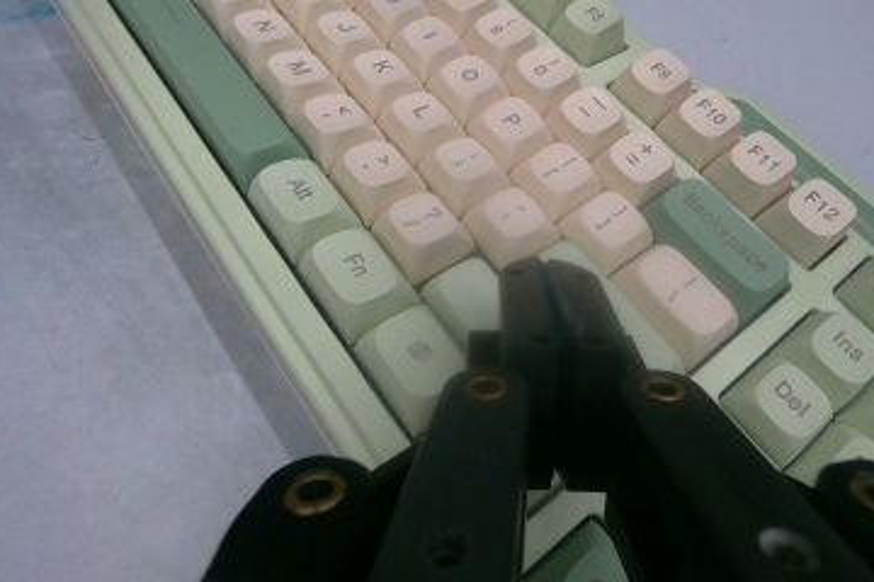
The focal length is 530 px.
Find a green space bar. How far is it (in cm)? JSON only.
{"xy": [248, 137], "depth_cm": 12.2}
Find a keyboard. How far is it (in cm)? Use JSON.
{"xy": [399, 144], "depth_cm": 13.2}
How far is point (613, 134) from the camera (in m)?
0.138
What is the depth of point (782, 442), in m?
0.107
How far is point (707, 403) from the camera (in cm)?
6.9
